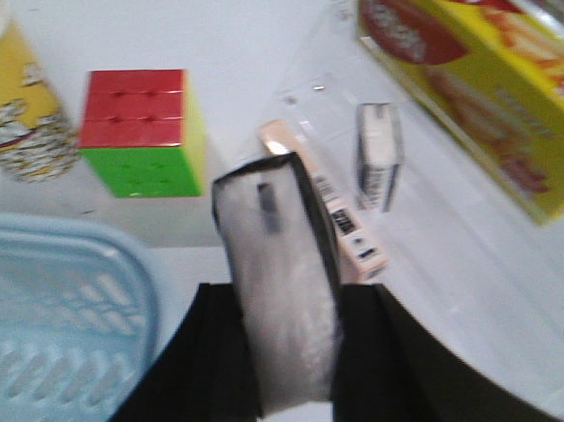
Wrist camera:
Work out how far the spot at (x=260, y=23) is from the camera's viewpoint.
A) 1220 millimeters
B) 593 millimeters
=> B) 593 millimeters
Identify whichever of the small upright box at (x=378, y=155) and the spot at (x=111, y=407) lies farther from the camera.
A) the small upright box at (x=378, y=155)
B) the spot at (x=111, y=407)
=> B) the spot at (x=111, y=407)
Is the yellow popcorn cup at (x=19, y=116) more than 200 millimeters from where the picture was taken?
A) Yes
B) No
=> A) Yes
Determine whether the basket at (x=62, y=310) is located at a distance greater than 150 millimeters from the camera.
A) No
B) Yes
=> B) Yes
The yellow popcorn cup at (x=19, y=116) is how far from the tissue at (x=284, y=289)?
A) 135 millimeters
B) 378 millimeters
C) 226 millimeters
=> B) 378 millimeters
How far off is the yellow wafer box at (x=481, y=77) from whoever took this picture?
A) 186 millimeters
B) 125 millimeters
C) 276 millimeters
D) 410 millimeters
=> C) 276 millimeters
